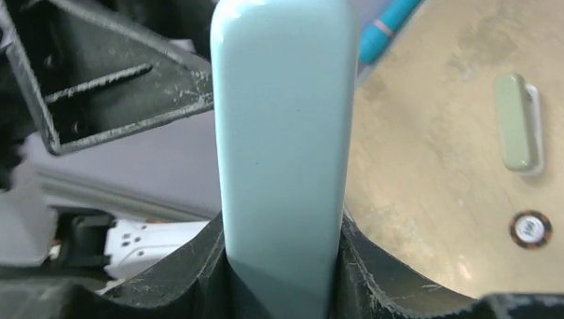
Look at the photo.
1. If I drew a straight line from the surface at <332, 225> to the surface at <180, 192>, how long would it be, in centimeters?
76.5 cm
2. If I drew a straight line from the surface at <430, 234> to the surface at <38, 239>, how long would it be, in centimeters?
44.7 cm
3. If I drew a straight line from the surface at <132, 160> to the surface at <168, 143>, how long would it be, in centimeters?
7.4 cm
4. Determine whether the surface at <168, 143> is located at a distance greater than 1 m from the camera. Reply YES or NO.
NO
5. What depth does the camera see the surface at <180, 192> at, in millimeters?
825 mm
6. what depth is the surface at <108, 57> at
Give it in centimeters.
16.5 cm
